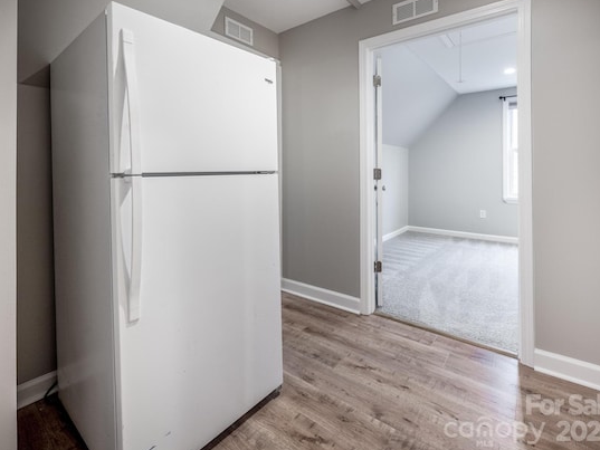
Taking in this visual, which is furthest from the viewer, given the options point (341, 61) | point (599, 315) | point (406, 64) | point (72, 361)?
point (406, 64)

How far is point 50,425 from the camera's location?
1.50 m

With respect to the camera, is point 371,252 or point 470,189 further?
point 470,189

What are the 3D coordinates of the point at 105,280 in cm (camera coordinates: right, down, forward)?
(-67, 19, 114)

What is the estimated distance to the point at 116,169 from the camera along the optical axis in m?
1.05

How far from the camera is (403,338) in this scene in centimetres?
243

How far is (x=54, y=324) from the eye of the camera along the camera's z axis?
1.69 metres

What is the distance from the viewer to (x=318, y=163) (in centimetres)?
301

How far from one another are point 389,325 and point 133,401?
1.96m

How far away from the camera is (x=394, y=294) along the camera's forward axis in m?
3.30

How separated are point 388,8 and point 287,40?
97 cm

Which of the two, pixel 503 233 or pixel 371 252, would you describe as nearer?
pixel 371 252

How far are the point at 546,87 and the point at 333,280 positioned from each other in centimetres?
196

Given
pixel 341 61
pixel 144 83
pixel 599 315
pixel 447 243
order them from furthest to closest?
1. pixel 447 243
2. pixel 341 61
3. pixel 599 315
4. pixel 144 83

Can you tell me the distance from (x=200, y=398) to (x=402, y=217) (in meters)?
5.75

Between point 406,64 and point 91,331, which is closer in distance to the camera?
point 91,331

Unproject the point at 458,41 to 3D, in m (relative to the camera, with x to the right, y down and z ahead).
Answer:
(1.66, -1.93, 3.64)

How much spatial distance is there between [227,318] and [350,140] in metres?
1.87

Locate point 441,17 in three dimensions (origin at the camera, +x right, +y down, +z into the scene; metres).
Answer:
(0.93, -1.38, 2.29)

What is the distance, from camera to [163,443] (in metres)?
1.22

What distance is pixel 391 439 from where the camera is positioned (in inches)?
59.0

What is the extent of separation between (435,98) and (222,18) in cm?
388

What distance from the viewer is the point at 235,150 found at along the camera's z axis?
145cm
